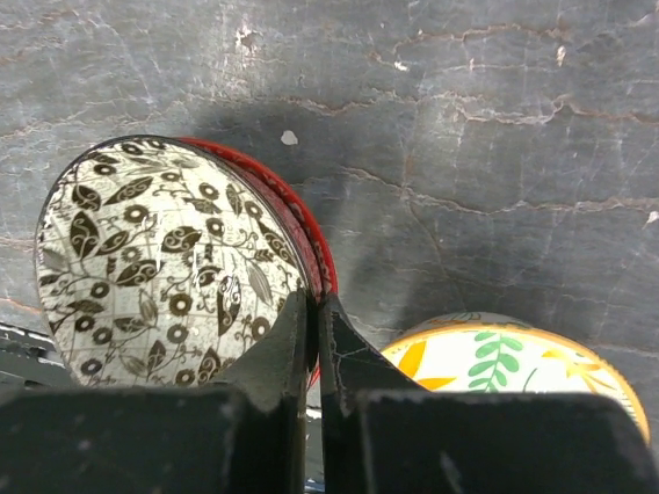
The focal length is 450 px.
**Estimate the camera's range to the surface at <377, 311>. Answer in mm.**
228 millimetres or so.

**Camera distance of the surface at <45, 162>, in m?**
0.222 metres.

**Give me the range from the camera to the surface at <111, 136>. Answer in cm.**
Depth: 21.2 centimetres.

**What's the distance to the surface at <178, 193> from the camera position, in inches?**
Looks like 7.1 inches.

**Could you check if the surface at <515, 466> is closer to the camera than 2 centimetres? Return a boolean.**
False

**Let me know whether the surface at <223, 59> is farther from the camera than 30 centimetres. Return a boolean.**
False

